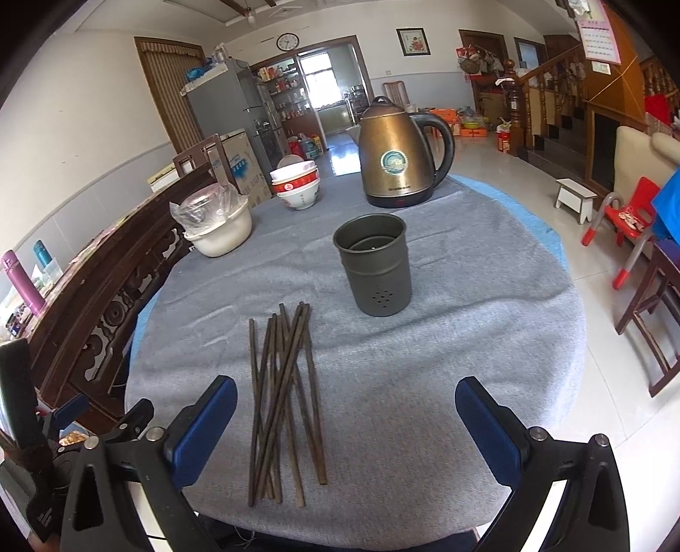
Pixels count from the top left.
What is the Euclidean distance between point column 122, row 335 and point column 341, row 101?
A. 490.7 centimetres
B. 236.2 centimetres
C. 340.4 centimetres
A

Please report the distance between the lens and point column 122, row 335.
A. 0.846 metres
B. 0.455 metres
B

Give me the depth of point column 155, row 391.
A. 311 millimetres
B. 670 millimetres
A

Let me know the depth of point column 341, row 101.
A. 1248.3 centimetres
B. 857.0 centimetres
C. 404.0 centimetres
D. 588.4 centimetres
C

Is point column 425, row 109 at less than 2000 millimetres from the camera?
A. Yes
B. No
B

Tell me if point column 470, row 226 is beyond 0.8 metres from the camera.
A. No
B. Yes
A

